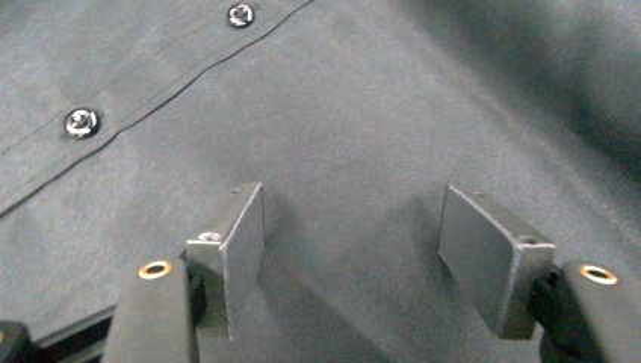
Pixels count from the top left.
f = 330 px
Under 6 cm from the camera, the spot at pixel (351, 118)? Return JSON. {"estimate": false}
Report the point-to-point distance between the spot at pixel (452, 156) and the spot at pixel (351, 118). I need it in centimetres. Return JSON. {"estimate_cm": 4.5}
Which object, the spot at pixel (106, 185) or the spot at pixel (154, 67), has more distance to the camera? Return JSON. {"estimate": "spot at pixel (154, 67)"}
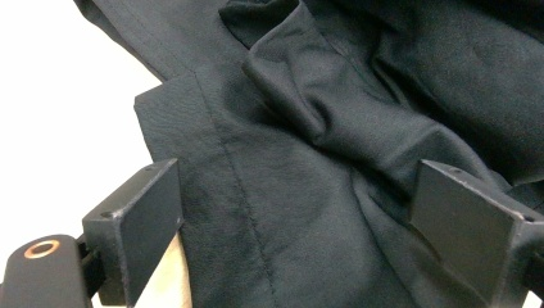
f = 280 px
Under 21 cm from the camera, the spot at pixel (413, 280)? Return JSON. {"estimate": true}
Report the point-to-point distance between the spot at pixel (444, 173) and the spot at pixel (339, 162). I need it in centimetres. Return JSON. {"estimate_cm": 3.7}
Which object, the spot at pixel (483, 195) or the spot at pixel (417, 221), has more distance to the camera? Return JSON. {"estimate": "spot at pixel (417, 221)"}
